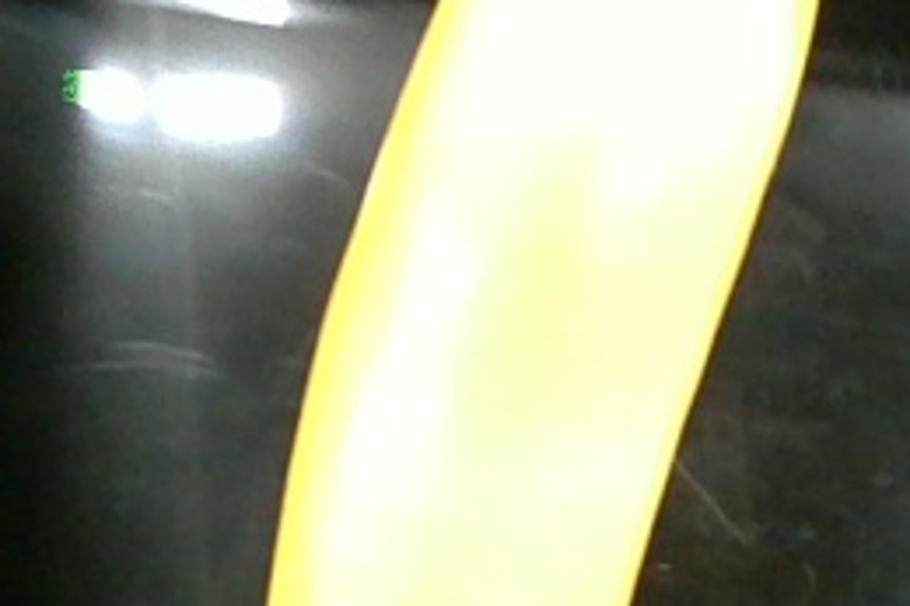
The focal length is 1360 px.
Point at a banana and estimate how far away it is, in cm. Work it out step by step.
Location: (586, 134)
Edges: (320, 350), (677, 438)
Size in pixels = sqrt((677 - 320)^2 + (438 - 350)^2) = 368 px
Actual size ≈ 3.5 cm
Depth = focal length * actual size / size in pixels = 1360 * 3.5 / 368 = 12.9 cm
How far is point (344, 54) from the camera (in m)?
0.31
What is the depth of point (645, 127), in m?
0.12
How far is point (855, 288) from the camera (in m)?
0.30
